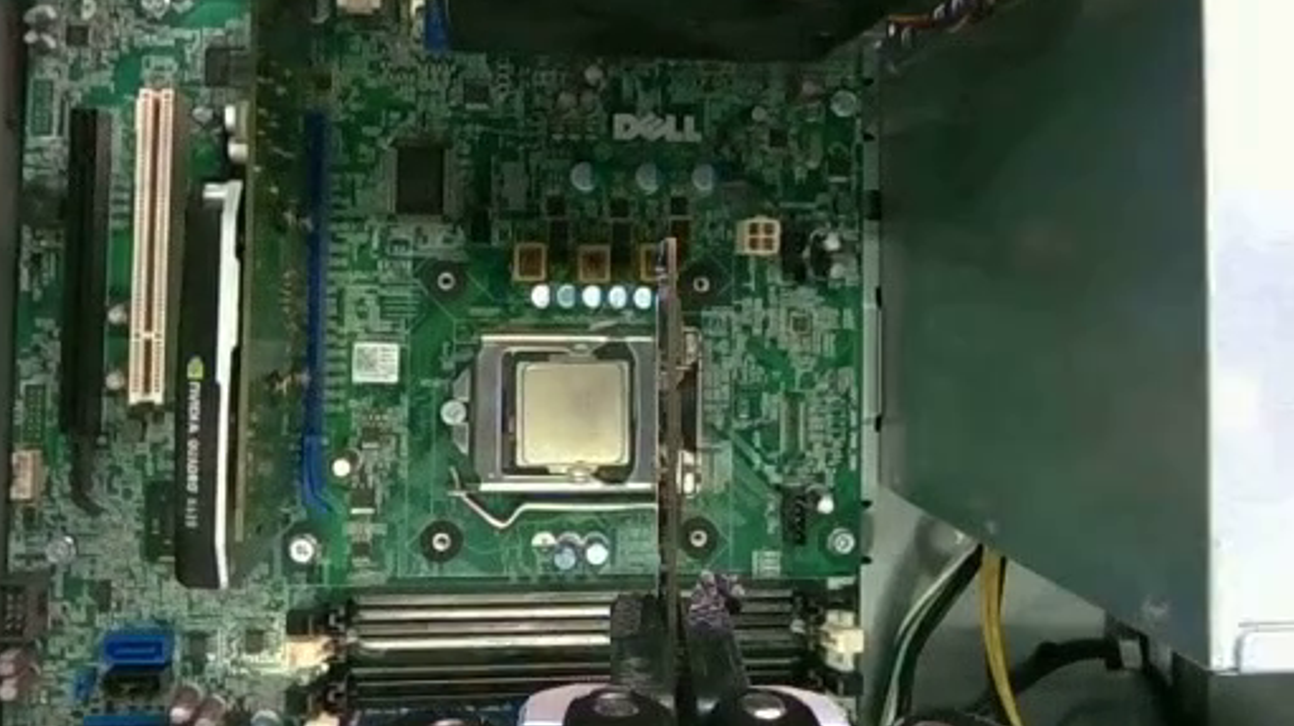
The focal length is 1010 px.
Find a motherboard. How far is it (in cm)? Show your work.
Pixel: (348, 370)
Endpoints: (16, 359), (859, 422)
Apparent size = √((859 − 16)² + (422 − 359)²) = 845 px
Actual size ≈ 24.3 cm
Distance from the camera = focal length × actual size / apparent size = 1010 × 24.3 / 845 = 29.0 cm
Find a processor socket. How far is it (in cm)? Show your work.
Pixel: (555, 406)
Endpoints: (554, 335), (554, 492)
Apparent size = 492 − 335 = 157 px
Actual size ≈ 4.5 cm
Distance from the camera = focal length × actual size / apparent size = 1010 × 4.5 / 157 = 28.9 cm
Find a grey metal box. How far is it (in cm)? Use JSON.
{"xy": [1153, 168], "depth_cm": 17.9}
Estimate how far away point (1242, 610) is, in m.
0.163
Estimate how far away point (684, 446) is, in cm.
29.4
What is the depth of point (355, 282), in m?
0.289
